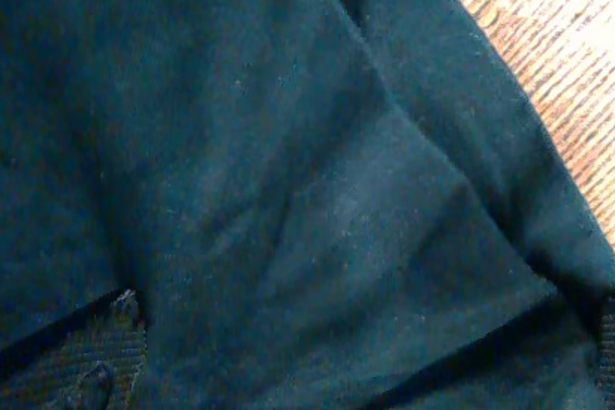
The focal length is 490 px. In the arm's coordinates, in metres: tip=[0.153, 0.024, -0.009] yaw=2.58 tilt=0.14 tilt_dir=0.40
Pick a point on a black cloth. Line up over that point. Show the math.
Black cloth: pixel (216, 123)
Where the gripper would land: (366, 308)
Gap right in the image ≈ -0.025 m
Gap up in the image ≈ 0.040 m
Image right, in the arm's axes = (cos(yaw), sin(yaw)) = (cos(2.58), sin(2.58)) = (-0.846, 0.533)
Image up, in the arm's axes = (-sin(yaw), cos(yaw)) = (-0.533, -0.846)
Move = gap right × image right + gap up × image up = -0.025 × (-0.846, 0.533) + 0.040 × (-0.533, -0.846) = (0.000, -0.047) m
Target = tip + move = (0.153, 0.024) + (0.000, -0.047) = (0.153, -0.023) m
Length of the move = √(0.000² + (-0.047)²) = 0.047 m
Already lined up (within 0.02 m)? 0.047 ≥ 0.02, so no
